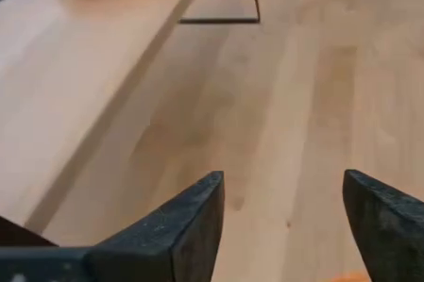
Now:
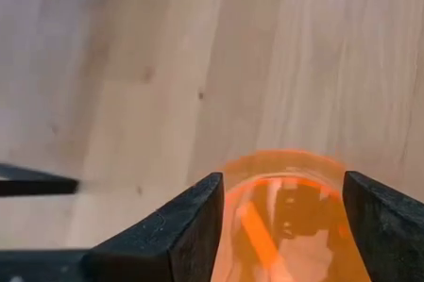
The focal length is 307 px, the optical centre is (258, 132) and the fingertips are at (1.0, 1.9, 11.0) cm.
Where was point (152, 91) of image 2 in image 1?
[243, 218]
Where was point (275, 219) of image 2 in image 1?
out of view
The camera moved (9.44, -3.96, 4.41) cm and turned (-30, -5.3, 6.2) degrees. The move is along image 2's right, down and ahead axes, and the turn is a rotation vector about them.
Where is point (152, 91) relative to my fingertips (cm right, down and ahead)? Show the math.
Same point in image 1: (243, 218)
Lens distortion: small
Without the rotation = (243, 218) rotated by (30, 5.3, -6.2) degrees = (272, 53)
Shift in x = 272 - 152 = 120 px
Pixels from centre = 272 - 258 = 14 px
Depth = (focal length · move right - pixels from centre · move ahead) / shift = (307 · 9.44 - 14 · 4.41) / 120 = (2898.08 - 61.74) / 120 = 2836.34 / 120 = 23.6 cm
Right of the camera = (x - centre x) · depth / focal length = (152 - 258) · 23.6 / 307 = -8.1 cm
Down from the camera = (y - centre y) · depth / focal length = (91 - 132) · 23.6 / 307 = -3.2 cm
Offset = (right, down, depth) - fingertips = (-8.1, -3.2, 23.6) - (1.0, 1.9, 11.0) = (-9.1, -5.1, 12.6) cm
Between the fingers? no
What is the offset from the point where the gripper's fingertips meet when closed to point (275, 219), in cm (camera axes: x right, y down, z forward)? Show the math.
Same point in image 1: out of view, so can't triangulate
Depth ≈ 19.5 cm
Right of the camera = (x - centre x) · depth / focal length = (275 - 258) · 19.5 / 307 = 1.1 cm
Down from the camera = (y - centre y) · depth / focal length = (219 - 132) · 19.5 / 307 = 5.5 cm
Offset = (right, down, depth) - fingertips = (1.1, 5.5, 19.5) - (1.0, 1.9, 11.0) = (0.1, 3.6, 8.5) cm
Between the fingers? no
